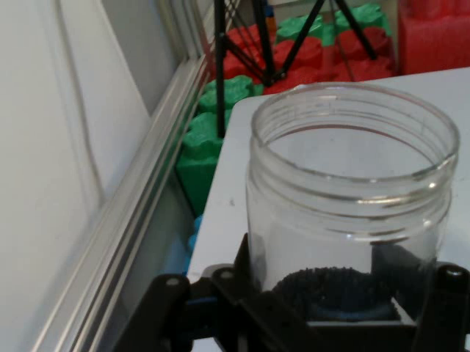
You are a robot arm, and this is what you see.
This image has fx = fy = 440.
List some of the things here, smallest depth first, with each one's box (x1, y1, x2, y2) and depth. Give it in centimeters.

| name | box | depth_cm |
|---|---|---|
| red plastic block | [399, 0, 470, 74] | 77.7 |
| green plastic block | [182, 113, 222, 160] | 88.0 |
| green plastic block | [176, 155, 218, 216] | 90.9 |
| red plastic block | [334, 56, 394, 81] | 92.7 |
| green plastic block | [225, 109, 232, 131] | 94.6 |
| black tripod | [214, 0, 377, 138] | 97.1 |
| red plastic block | [264, 67, 319, 95] | 98.1 |
| green plastic block | [198, 87, 253, 114] | 99.3 |
| red plastic block | [335, 27, 393, 63] | 100.3 |
| green plastic block | [254, 84, 264, 96] | 101.3 |
| green plastic block | [204, 75, 253, 95] | 102.9 |
| red plastic block | [274, 37, 323, 70] | 104.5 |
| red plastic block | [224, 53, 247, 79] | 110.0 |
| green plastic block | [335, 4, 386, 33] | 112.1 |
| green plastic block | [322, 23, 336, 47] | 114.2 |
| green plastic block | [277, 15, 324, 43] | 117.8 |
| red plastic block | [228, 25, 260, 48] | 118.4 |

